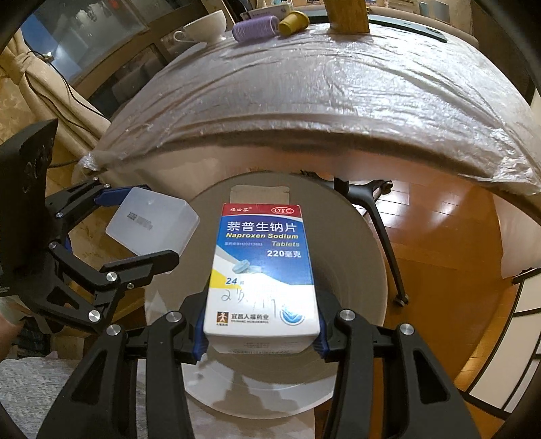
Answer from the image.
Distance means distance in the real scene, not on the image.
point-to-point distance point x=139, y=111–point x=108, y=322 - 29 centimetres.
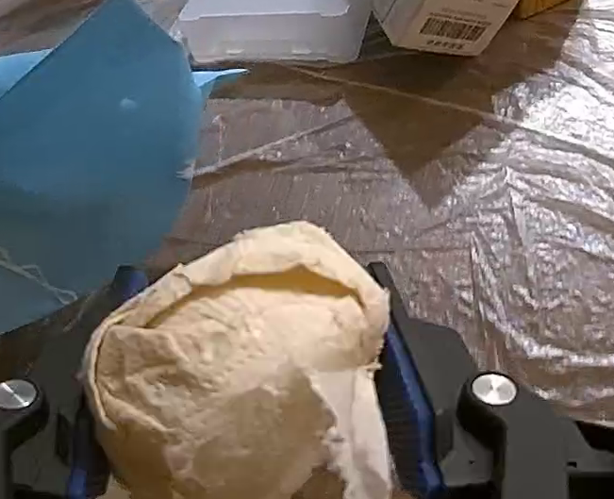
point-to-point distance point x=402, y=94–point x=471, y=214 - 6 centimetres.
